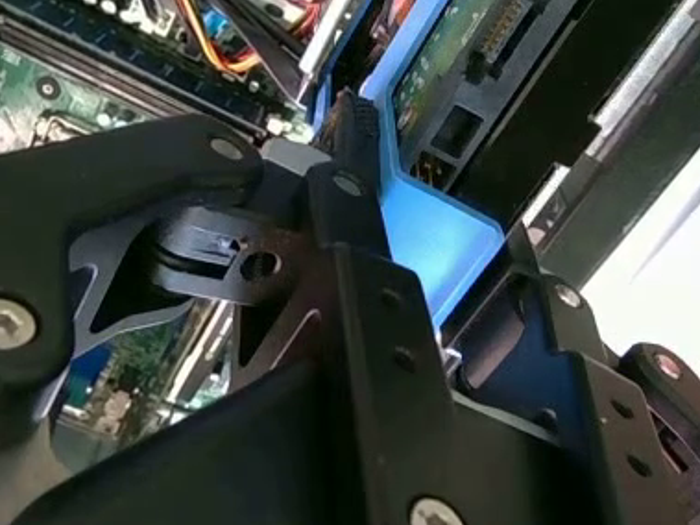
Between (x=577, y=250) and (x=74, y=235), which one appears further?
(x=577, y=250)

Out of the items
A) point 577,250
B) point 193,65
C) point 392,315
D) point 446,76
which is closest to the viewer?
point 392,315

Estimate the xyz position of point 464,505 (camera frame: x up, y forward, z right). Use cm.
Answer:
(-2.2, 6.8, 1.0)

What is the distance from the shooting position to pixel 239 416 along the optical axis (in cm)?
7.3

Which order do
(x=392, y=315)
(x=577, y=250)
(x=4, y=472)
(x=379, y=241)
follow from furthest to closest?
1. (x=577, y=250)
2. (x=379, y=241)
3. (x=392, y=315)
4. (x=4, y=472)

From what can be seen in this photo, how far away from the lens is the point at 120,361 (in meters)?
0.451

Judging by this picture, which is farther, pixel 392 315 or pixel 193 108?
pixel 193 108

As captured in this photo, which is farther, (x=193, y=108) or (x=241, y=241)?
(x=193, y=108)

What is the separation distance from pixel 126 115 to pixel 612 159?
249 millimetres

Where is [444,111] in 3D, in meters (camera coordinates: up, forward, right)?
(0.028, 0.134, 0.017)

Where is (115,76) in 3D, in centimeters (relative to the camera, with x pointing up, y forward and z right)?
(8.7, 34.0, -11.0)

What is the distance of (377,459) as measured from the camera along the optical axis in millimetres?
67

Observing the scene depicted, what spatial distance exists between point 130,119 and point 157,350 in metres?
0.149

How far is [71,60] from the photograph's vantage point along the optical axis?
0.340 meters

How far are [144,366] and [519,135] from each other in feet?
1.198

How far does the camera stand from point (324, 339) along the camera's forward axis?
0.282 ft

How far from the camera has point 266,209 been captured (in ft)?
0.356

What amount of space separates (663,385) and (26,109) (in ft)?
1.120

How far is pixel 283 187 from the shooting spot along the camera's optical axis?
114 millimetres

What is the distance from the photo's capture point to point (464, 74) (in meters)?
0.131

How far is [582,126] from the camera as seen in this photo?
0.131 meters

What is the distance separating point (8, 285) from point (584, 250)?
17.6 centimetres

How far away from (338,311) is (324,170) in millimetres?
38
